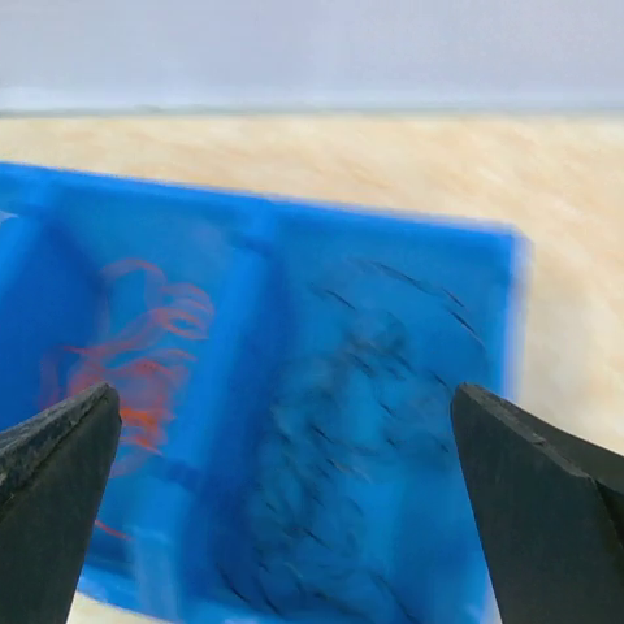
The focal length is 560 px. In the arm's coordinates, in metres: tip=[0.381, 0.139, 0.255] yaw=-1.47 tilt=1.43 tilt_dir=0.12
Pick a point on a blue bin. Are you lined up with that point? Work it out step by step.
Blue bin: pixel (285, 324)
Going straight down, the gripper lands at: (331, 547)
Gap right in the image: about -0.026 m
Gap up in the image: about 0.133 m
Image right, in the arm's axes = (cos(yaw), sin(yaw)) = (cos(-1.47), sin(-1.47)) = (0.101, -0.995)
Image up, in the arm's axes = (-sin(yaw), cos(yaw)) = (0.995, 0.101)
Move = gap right * image right + gap up * image up = -0.026 * (0.101, -0.995) + 0.133 * (0.995, 0.101) = (0.130, 0.039) m
New position = tip + move = (0.381, 0.139) + (0.130, 0.039) = (0.511, 0.178) m
Length of the move = sqrt(0.130^2 + 0.039^2) = 0.136 m
Lined up (within 0.02 m)? 0.136 >= 0.02, so no
